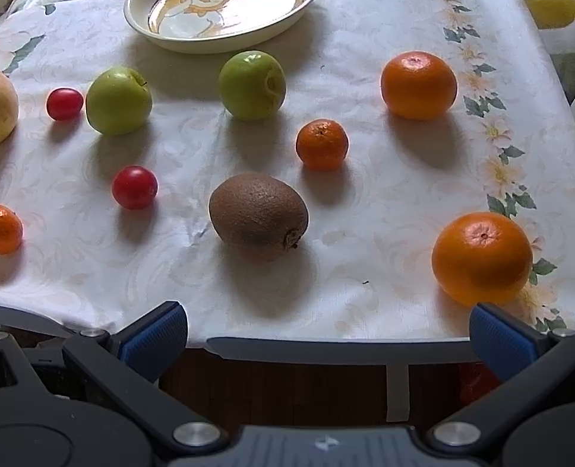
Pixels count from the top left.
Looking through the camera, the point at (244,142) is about thirty-two centimetres away.
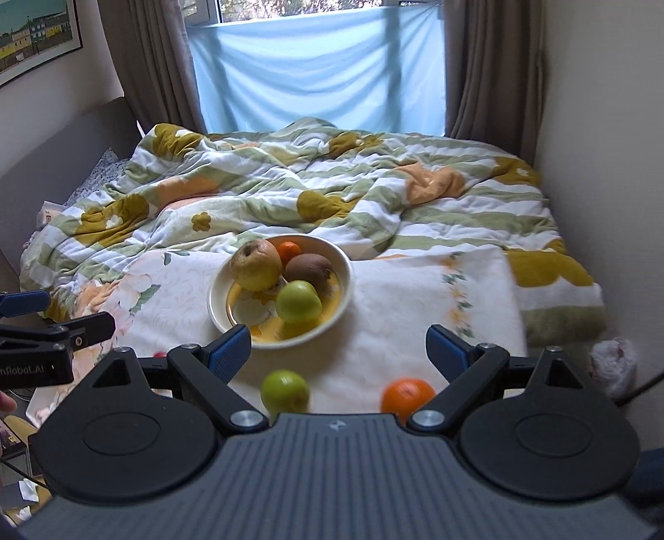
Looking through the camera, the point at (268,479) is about four centimetres away.
